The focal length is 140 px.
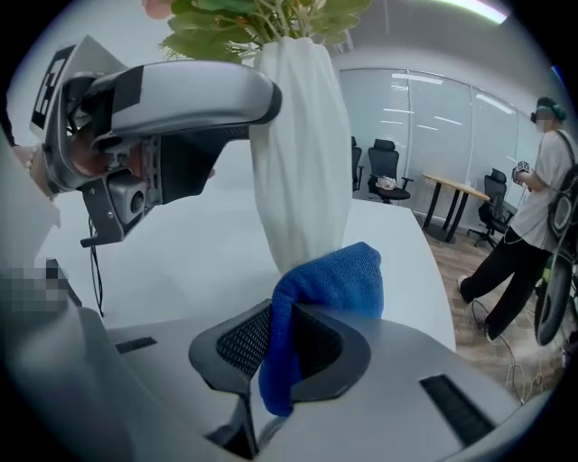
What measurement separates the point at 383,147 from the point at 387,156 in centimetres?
15.4

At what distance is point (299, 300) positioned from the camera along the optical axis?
0.310 feet

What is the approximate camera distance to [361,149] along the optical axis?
72.02 inches

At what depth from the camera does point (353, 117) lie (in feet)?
5.556

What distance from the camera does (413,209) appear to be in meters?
1.941

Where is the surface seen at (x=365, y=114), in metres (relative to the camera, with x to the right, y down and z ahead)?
(1.232, -1.852, 1.581)

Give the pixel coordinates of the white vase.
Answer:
(302, 154)

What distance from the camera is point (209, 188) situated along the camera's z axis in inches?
27.75

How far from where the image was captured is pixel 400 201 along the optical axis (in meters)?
2.006

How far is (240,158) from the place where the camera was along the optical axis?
2.741ft

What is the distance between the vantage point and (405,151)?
5.157 feet

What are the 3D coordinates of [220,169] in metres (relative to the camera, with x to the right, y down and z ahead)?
(-0.400, -0.378, 0.739)

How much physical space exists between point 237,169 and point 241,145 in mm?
168

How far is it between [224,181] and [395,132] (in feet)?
8.258

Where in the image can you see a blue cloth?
[330,279]

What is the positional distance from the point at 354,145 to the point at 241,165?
193.0 cm
